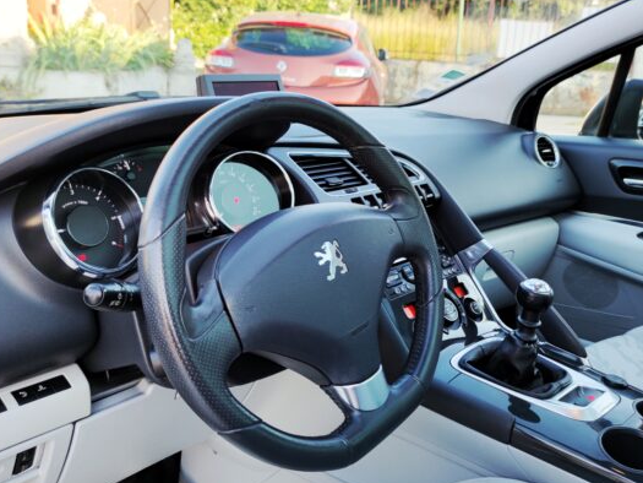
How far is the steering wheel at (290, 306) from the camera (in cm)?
69.8
